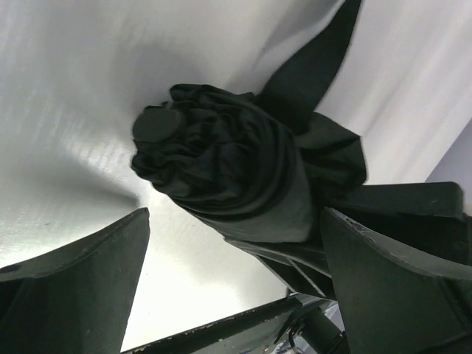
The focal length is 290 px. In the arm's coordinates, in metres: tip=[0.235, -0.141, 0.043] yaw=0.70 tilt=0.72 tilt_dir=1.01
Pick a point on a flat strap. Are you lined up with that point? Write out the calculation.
Flat strap: pixel (324, 59)
Spot straight below the gripper: (234, 210)
Offset right in the image ≈ 0.077 m
Offset up in the image ≈ 0.058 m
Image right, in the arm's axes = (cos(yaw), sin(yaw)) = (cos(0.70), sin(0.70)) = (0.765, 0.644)
Image up, in the arm's axes = (-sin(yaw), cos(yaw)) = (-0.644, 0.765)
Move = offset right × image right + offset up × image up = 0.077 × (0.765, 0.644) + 0.058 × (-0.644, 0.765) = (0.022, 0.094) m
Goal = tip + move = (0.235, -0.141) + (0.022, 0.094) = (0.257, -0.047) m
Distance to move = √(0.022² + 0.094²) = 0.097 m
Lined up (within 0.02 m)? 0.097 ≥ 0.02, so no
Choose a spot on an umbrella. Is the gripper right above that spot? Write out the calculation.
Umbrella: pixel (228, 173)
Spot straight below the gripper: (234, 210)
Offset right in the image ≈ -0.015 m
Offset up in the image ≈ 0.040 m
Image right, in the arm's axes = (cos(yaw), sin(yaw)) = (cos(0.70), sin(0.70)) = (0.765, 0.644)
Image up, in the arm's axes = (-sin(yaw), cos(yaw)) = (-0.644, 0.765)
Move = offset right × image right + offset up × image up = -0.015 × (0.765, 0.644) + 0.040 × (-0.644, 0.765) = (-0.037, 0.021) m
Goal = tip + move = (0.235, -0.141) + (-0.037, 0.021) = (0.198, -0.120) m
Distance to move = √((-0.037)² + 0.021²) = 0.043 m
Lined up (within 0.02 m)? 0.043 ≥ 0.02, so no
